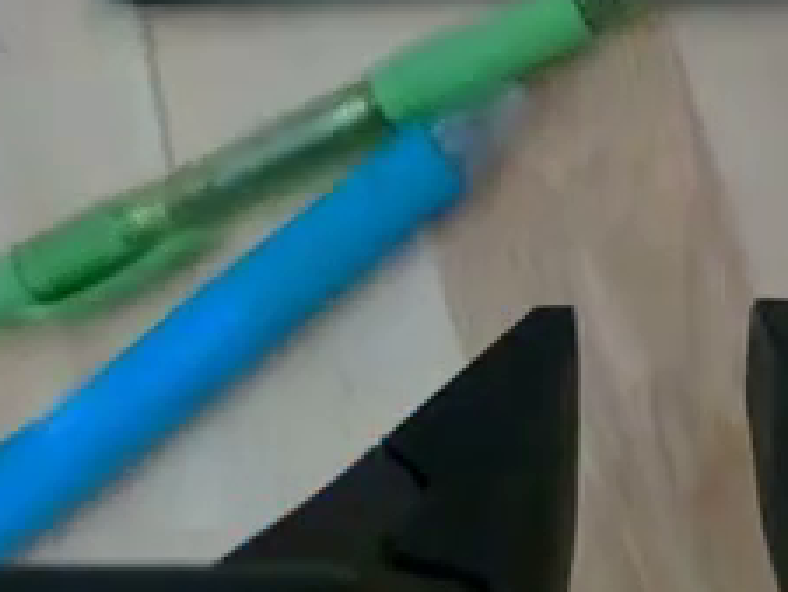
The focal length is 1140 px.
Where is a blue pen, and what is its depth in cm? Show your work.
Location: (33, 481)
Endpoints: (173, 317), (226, 387)
Apparent size = √((226 - 173)² + (387 - 317)²) = 88 px
Actual size ≈ 1.4 cm
Distance from the camera = focal length × actual size / apparent size = 1140 × 1.4 / 88 = 18.1 cm
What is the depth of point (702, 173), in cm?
16.9
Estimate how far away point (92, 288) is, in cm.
18.9
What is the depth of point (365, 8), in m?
0.191
